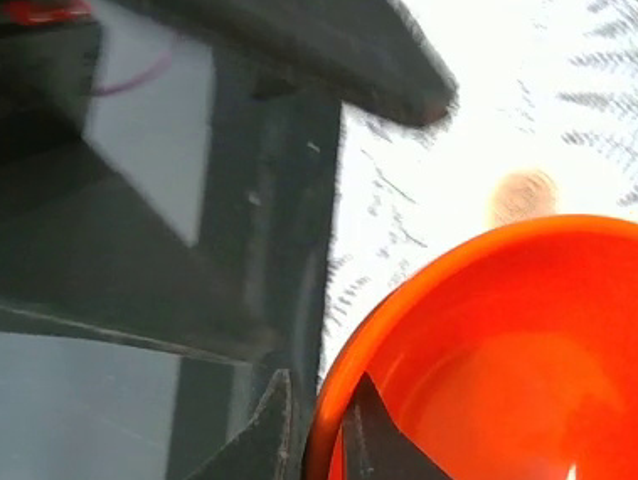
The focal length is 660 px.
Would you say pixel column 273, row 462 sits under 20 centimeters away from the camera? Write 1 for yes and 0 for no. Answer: 1
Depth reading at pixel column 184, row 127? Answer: Around 51.6 centimeters.
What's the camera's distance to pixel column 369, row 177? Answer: Roughly 39.0 centimeters from the viewpoint.
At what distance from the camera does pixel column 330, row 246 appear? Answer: Its depth is about 39.5 centimeters.
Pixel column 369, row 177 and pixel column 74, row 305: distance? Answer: Around 25.9 centimeters.
